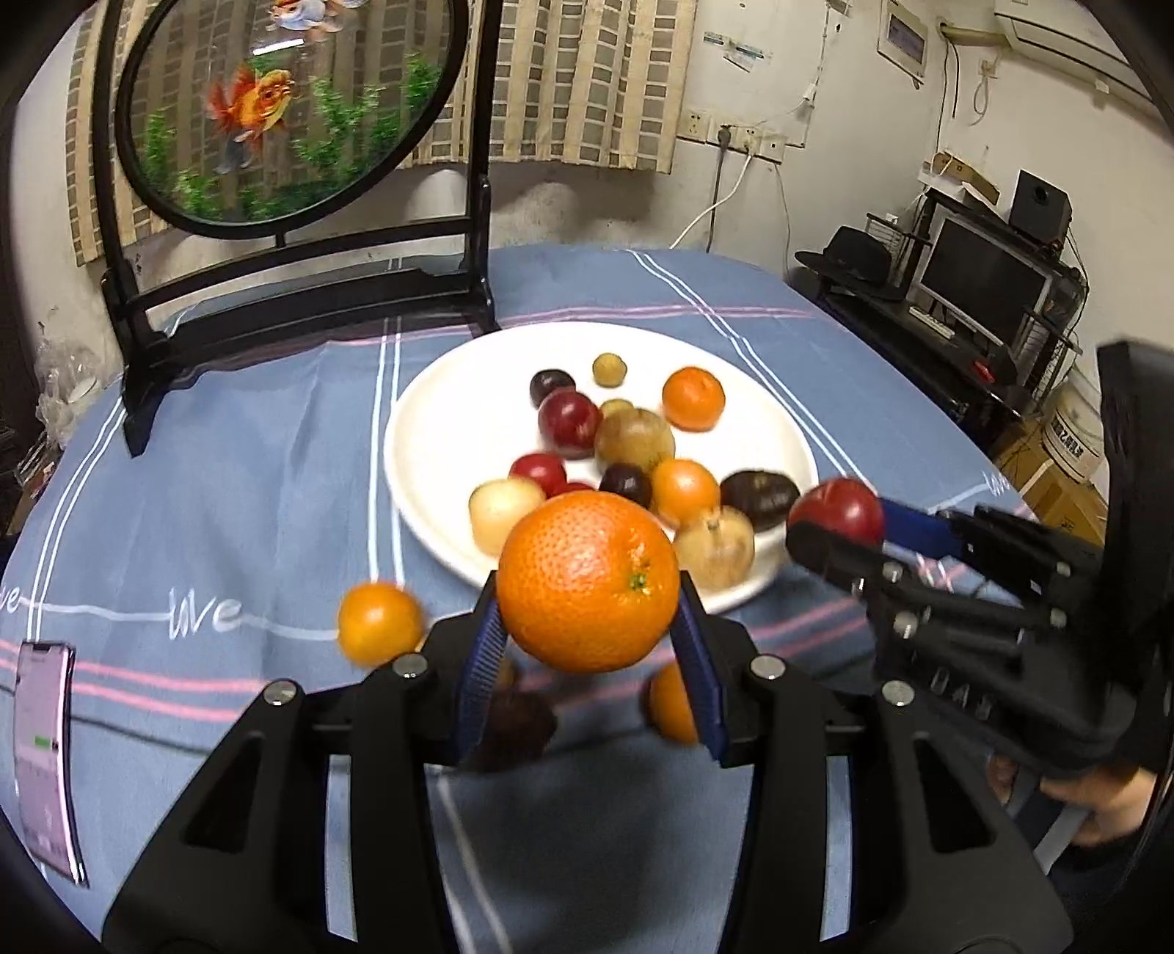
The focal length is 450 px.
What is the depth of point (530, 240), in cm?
96.8
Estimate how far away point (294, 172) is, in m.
0.24
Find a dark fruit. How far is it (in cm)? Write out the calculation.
Pixel: (629, 481)
Edges: (603, 472), (651, 491)
Span in the image = √((651 − 603)² + (491 − 472)²) = 52 px
Actual span ≈ 2.6 cm
Distance from the camera = focal length × actual span ÷ span in the image = 450 × 2.6 ÷ 52 = 22.5 cm
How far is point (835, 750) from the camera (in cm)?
6.0
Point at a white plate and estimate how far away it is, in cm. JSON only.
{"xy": [462, 422], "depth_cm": 28.0}
